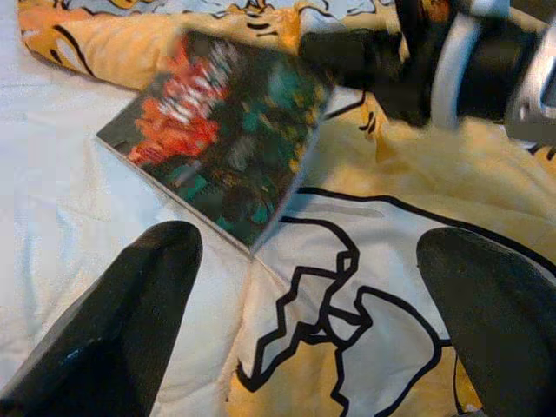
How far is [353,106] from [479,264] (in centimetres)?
25.4

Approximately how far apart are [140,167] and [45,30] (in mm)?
224

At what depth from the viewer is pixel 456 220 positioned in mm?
258

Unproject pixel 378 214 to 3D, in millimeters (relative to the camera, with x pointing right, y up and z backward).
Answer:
(70, -4, -259)

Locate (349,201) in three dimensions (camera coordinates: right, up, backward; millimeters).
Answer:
(50, 5, -265)

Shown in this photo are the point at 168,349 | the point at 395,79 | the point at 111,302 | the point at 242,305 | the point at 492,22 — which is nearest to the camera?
the point at 111,302

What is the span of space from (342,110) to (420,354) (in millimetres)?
203

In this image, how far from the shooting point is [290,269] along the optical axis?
0.238m

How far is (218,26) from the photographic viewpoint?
368 mm

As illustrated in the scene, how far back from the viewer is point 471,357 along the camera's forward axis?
80 mm

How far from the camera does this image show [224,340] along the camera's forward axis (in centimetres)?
22.2

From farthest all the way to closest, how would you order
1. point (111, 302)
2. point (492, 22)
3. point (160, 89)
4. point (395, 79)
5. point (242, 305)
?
point (160, 89), point (242, 305), point (395, 79), point (492, 22), point (111, 302)

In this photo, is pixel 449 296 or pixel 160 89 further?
pixel 160 89

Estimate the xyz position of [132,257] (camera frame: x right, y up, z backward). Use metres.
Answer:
(-0.032, -0.010, -0.075)

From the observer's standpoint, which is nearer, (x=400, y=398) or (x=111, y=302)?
(x=111, y=302)

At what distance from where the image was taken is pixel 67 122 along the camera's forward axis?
32.5 centimetres

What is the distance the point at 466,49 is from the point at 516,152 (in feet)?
0.524

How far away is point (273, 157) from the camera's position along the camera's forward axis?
283 mm

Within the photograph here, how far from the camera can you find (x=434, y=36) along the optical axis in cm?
17.3

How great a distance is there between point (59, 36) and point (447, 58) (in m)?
0.386

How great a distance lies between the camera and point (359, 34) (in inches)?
8.11

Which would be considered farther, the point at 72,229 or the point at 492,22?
the point at 72,229

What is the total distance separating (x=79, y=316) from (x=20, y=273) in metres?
0.211
